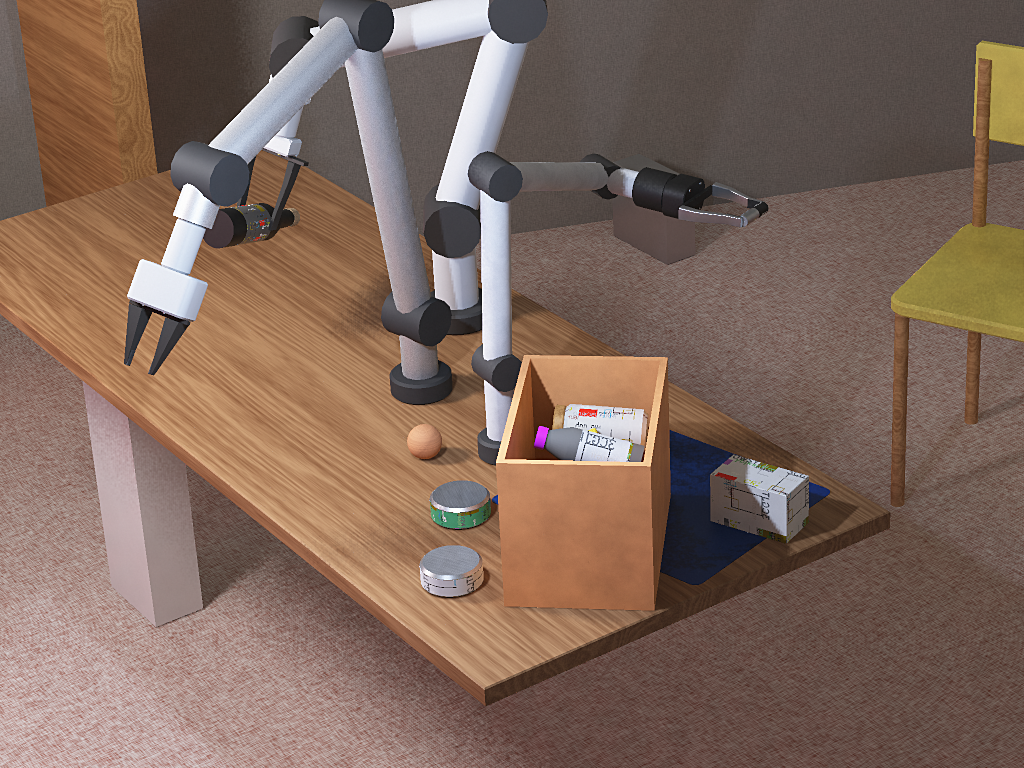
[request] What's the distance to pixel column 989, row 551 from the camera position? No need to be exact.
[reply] 5.1m
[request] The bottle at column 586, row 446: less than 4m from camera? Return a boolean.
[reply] true
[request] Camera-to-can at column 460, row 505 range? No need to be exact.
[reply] 3.6m
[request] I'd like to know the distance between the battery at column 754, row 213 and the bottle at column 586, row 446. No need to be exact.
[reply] 0.6m
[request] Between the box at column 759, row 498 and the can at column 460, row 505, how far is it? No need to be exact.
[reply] 0.4m
